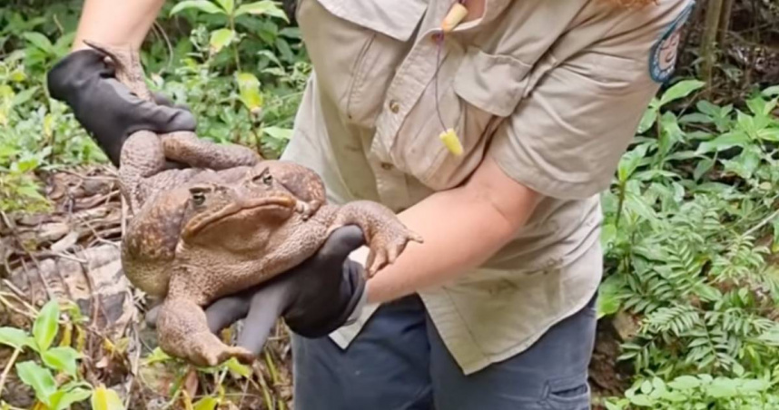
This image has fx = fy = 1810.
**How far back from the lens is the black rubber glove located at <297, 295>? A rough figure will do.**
1.9 metres

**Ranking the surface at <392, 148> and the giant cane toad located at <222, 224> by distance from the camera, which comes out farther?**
The surface at <392, 148>

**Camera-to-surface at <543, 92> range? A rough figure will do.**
2.1 metres

